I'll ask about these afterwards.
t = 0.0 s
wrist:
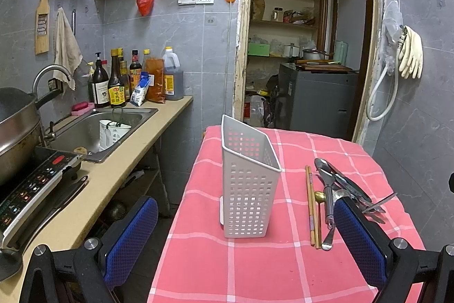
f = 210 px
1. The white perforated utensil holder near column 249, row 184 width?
roughly 2.9 in
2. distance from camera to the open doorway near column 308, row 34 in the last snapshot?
roughly 81.9 in
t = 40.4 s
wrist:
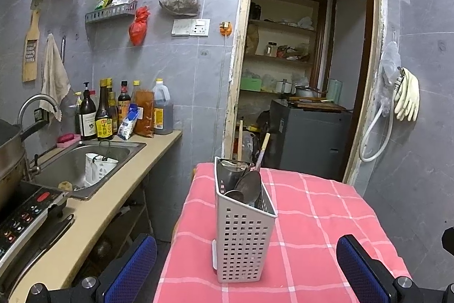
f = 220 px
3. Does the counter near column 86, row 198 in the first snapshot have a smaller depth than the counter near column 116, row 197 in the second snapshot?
yes
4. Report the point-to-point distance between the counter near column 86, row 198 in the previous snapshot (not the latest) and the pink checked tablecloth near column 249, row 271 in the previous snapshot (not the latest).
roughly 13.8 in
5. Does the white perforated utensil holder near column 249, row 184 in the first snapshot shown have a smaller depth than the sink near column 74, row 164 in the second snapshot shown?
yes
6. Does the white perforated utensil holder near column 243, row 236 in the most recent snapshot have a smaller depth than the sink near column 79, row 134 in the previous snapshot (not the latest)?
yes
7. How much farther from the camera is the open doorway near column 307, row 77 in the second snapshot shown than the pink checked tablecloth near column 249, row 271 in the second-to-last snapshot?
71.3 in
